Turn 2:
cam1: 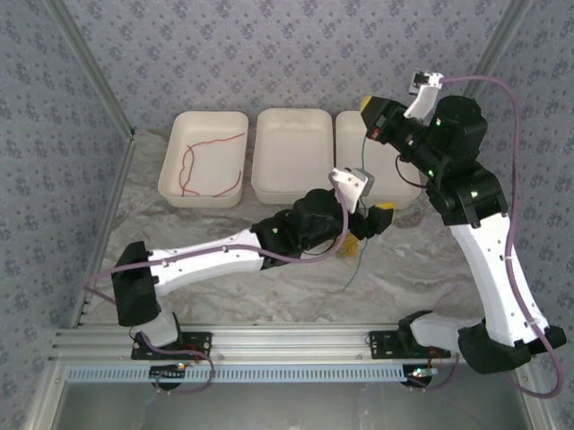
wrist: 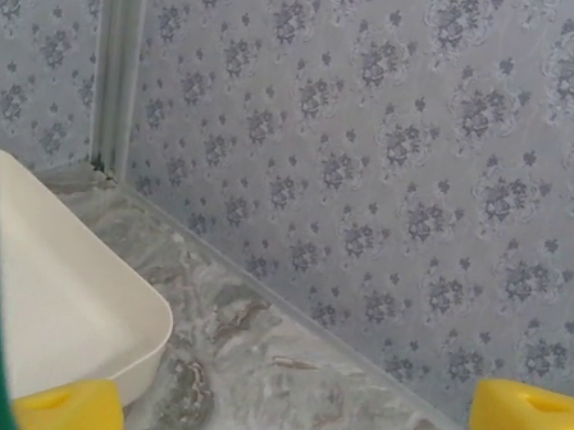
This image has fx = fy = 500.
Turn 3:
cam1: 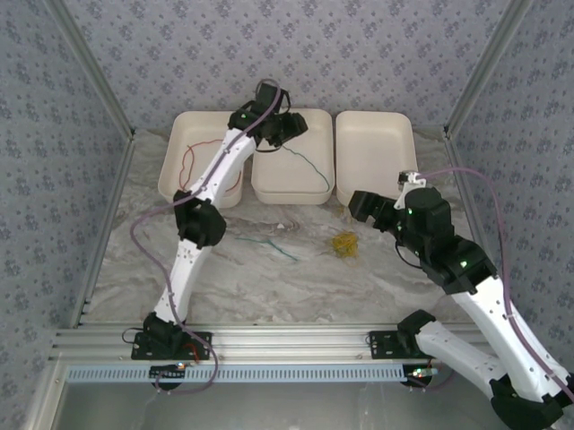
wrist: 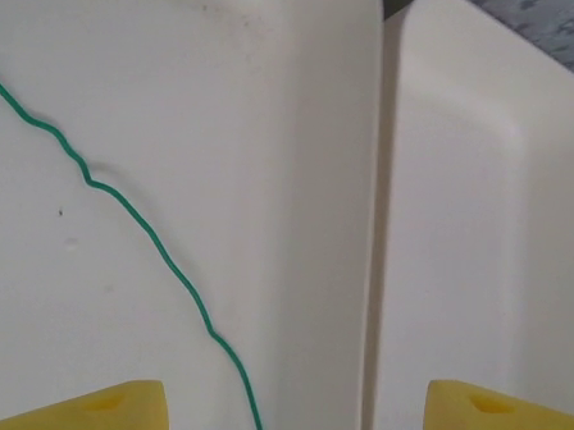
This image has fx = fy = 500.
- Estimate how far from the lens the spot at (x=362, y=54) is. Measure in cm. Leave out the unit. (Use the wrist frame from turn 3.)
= 27.0
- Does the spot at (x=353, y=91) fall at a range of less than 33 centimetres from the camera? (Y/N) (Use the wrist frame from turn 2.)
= N
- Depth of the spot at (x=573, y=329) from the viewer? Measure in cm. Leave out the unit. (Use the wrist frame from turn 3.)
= 40.6
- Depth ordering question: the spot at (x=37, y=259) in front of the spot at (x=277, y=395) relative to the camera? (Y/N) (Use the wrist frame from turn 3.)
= Y
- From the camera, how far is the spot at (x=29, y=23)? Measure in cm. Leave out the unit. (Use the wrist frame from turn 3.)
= 23.5
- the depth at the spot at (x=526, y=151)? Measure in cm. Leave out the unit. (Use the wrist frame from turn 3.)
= 45.8
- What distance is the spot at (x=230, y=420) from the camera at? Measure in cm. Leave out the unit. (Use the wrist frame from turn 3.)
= 28.0
